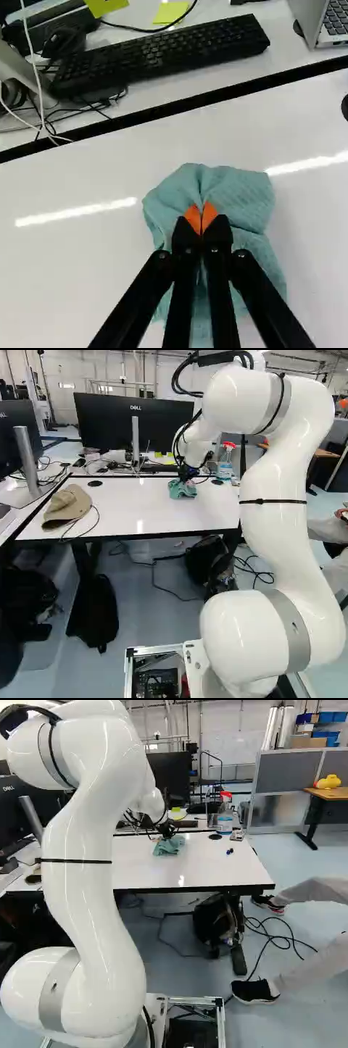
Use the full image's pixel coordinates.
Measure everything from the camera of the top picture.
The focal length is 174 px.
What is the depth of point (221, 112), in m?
0.31
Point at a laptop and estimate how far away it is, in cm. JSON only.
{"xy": [341, 22], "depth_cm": 31.0}
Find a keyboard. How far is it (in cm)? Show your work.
Pixel: (164, 54)
Endpoints: (55, 79), (263, 31)
Size in pixels = √((263 - 55)² + (79 - 31)²) = 213 px
Real size ≈ 42.9 cm
Distance = focal length · real size / size in pixels = 174 · 42.9 / 213 = 35.0 cm
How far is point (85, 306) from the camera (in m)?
0.23
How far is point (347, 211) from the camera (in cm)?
22.6
